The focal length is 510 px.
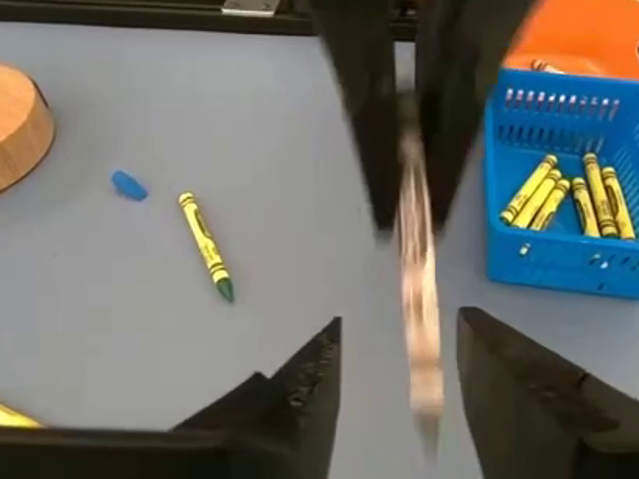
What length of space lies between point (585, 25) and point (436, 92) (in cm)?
36.6

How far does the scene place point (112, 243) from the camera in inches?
12.28

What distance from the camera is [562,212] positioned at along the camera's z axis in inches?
12.61

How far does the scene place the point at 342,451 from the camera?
0.226 m

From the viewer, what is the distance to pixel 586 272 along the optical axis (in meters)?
0.259

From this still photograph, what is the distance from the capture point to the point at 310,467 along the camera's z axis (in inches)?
2.76

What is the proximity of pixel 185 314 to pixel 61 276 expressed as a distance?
0.081 meters

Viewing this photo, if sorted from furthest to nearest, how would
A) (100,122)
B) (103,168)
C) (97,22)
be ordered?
(97,22) → (100,122) → (103,168)

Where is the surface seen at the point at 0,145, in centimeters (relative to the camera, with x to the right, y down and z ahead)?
(-20.6, -6.1, 33.2)

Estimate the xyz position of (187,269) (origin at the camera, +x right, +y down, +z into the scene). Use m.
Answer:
(-0.077, 0.018, 0.298)

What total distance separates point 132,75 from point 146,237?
0.631 ft

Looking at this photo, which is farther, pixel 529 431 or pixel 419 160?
pixel 419 160

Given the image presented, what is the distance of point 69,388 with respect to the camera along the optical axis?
250 millimetres

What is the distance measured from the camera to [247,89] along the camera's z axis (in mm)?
421

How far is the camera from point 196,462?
35mm

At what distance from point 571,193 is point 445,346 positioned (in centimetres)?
15.2

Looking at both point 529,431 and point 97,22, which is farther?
point 97,22

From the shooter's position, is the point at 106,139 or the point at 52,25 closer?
the point at 106,139

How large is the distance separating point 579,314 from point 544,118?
0.149 meters

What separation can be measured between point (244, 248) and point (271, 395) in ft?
0.802

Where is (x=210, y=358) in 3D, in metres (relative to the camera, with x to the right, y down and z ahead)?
(-0.055, 0.061, 0.259)

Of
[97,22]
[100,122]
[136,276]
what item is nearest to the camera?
[136,276]

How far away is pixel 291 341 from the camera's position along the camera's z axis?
0.264m
